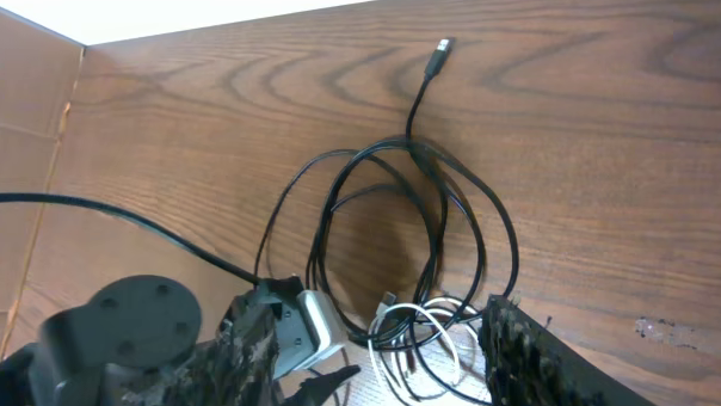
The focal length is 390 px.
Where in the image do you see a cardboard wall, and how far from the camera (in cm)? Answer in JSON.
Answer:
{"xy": [22, 162], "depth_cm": 81.5}

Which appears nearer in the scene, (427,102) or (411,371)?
(411,371)

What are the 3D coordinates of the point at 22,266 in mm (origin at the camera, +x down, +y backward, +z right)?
(140, -853, -744)

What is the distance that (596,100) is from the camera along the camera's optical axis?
0.330m

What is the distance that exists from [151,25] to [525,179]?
69.3 cm

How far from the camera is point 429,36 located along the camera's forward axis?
42.2cm

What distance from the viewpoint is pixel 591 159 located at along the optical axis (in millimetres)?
326

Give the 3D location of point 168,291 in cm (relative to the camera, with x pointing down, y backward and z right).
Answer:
(5.2, -22.8, -11.2)

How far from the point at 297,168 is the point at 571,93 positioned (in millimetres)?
311

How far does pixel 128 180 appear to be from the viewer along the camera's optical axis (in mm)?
690

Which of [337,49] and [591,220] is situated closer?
[591,220]

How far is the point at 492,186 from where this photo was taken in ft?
1.198

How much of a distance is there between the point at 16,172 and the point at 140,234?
41.0 centimetres

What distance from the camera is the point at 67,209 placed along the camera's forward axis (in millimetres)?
792

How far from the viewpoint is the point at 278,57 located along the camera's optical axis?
1.767 ft

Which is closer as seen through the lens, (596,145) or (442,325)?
(596,145)

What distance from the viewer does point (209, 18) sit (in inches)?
24.23

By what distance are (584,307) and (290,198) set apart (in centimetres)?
33.5
